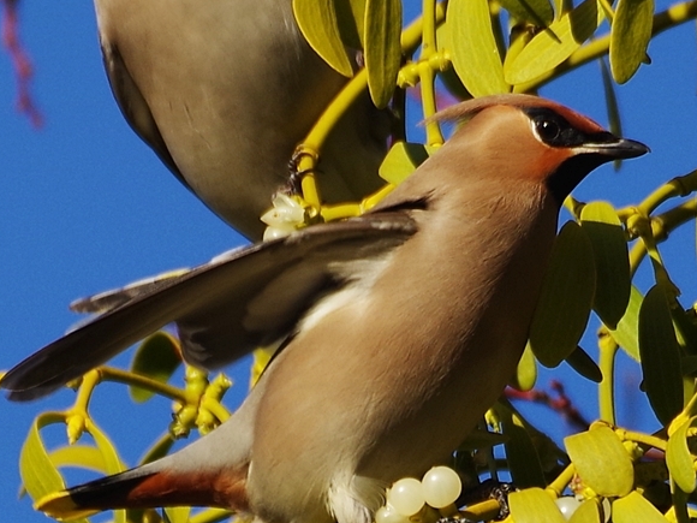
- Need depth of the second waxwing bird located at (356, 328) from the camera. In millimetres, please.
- 703 mm
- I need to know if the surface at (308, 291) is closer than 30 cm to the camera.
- No
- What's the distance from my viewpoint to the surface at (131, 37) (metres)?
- 0.848 m
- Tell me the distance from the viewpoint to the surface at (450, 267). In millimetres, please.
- 699 mm
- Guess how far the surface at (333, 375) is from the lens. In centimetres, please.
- 70.2 cm
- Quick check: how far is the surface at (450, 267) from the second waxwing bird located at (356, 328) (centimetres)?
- 2.7 cm
